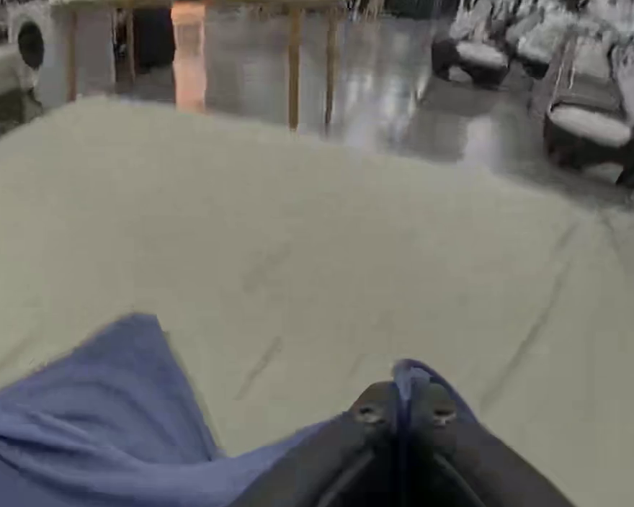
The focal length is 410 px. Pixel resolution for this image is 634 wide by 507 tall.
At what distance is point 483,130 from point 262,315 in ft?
8.08

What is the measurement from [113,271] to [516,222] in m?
0.74

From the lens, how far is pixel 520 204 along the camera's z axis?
0.82m

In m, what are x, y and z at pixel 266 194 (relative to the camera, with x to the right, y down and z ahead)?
(-0.099, -0.113, 0.788)

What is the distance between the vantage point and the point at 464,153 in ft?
7.09

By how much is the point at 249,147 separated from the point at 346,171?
0.815 ft

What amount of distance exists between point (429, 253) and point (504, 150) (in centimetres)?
194.2

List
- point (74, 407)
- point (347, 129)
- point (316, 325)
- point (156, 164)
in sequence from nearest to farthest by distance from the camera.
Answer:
point (74, 407)
point (316, 325)
point (156, 164)
point (347, 129)

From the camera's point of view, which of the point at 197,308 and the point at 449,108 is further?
the point at 449,108

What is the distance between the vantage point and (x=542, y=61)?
3.60 meters

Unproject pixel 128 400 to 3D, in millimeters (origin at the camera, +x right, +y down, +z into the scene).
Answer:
(-213, 161, 414)

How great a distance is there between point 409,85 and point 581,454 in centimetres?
342.5

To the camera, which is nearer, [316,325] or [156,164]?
[316,325]

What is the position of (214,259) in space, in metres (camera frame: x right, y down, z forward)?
(-0.158, 0.011, 0.623)

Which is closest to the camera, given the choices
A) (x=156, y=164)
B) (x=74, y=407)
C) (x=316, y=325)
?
(x=74, y=407)

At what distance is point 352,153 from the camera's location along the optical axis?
3.158 feet

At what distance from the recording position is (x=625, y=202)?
1.79 meters

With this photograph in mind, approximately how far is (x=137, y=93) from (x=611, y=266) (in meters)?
3.10

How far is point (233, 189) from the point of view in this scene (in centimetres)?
79.6

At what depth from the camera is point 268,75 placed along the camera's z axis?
10.840 ft

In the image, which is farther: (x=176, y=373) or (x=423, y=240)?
(x=423, y=240)

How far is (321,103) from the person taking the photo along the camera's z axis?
2.74m

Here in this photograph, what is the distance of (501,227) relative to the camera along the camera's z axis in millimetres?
734
